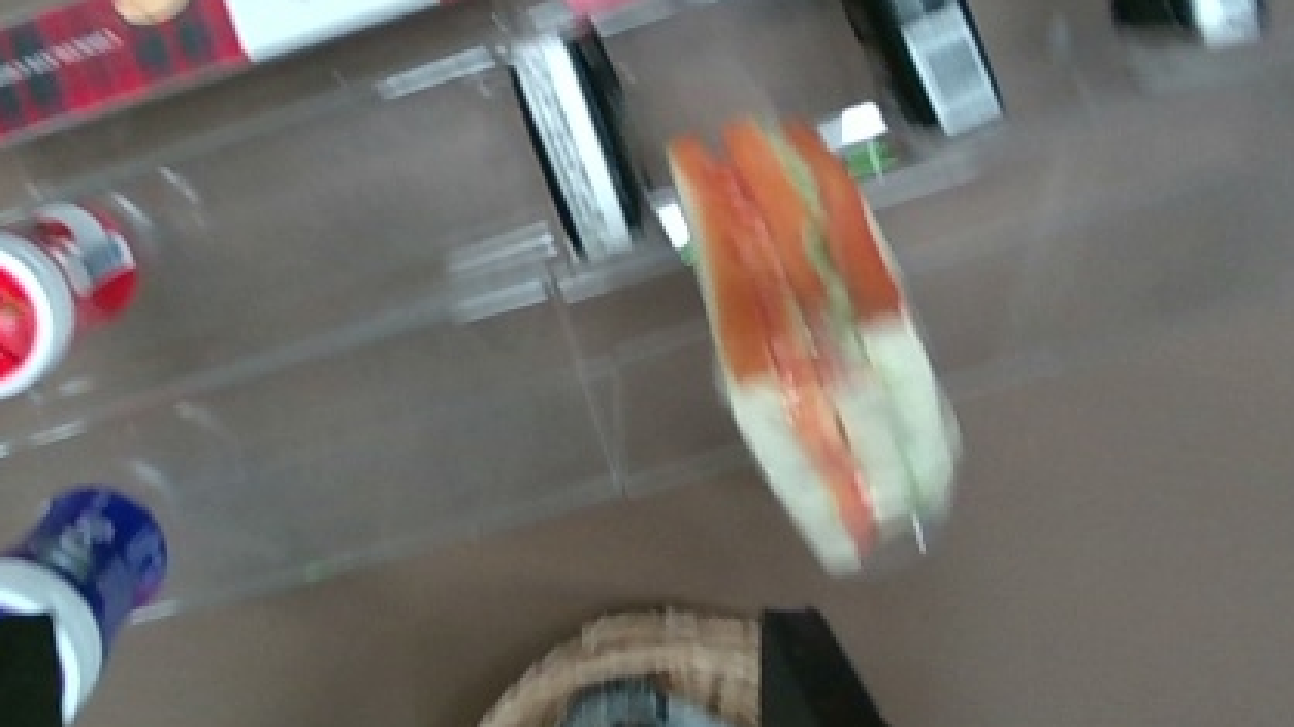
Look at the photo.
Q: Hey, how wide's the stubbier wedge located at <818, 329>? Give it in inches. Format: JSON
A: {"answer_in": 2.0}
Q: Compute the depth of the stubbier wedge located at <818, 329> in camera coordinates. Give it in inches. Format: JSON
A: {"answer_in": 11.8}
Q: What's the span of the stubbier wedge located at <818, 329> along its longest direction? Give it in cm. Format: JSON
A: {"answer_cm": 14.8}
